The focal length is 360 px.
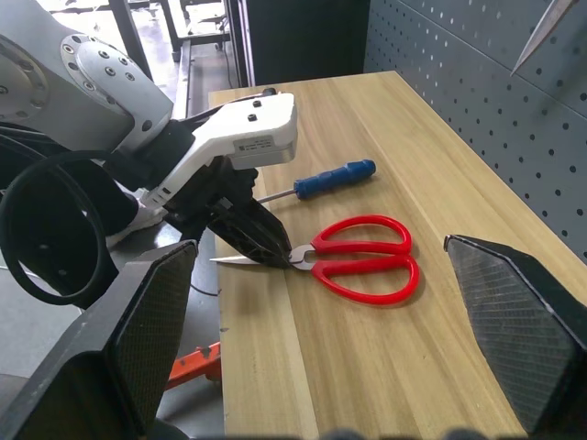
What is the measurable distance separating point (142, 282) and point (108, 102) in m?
0.16

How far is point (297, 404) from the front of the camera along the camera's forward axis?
216mm

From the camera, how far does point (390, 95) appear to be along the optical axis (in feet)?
1.60

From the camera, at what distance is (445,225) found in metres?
0.31

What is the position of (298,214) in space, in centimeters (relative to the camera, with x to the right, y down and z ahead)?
(0.8, -0.5, 33.1)

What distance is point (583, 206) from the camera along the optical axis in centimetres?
26.7

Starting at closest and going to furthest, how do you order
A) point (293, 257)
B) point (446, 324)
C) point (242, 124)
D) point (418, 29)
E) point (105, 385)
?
point (105, 385)
point (242, 124)
point (446, 324)
point (293, 257)
point (418, 29)

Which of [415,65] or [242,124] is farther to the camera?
[415,65]

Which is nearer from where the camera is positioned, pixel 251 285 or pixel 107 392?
pixel 107 392

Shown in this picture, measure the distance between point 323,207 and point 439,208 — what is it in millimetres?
105

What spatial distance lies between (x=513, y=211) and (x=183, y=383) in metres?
0.77

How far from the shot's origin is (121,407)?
0.216ft

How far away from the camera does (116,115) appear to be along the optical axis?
19.4cm

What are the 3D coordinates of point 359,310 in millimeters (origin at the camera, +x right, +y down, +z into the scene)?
(50, 65, 258)

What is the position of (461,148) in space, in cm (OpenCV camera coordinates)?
(18.7, -7.7, 38.9)

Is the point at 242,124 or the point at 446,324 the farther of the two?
the point at 446,324

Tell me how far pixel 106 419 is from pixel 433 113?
46.9cm

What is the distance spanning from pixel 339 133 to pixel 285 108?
0.740ft

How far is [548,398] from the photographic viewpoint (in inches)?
2.54

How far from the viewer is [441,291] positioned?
0.27 meters

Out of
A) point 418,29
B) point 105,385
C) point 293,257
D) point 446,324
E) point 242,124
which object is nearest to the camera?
point 105,385

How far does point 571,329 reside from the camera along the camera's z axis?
2.41 inches

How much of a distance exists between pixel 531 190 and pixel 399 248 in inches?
5.44
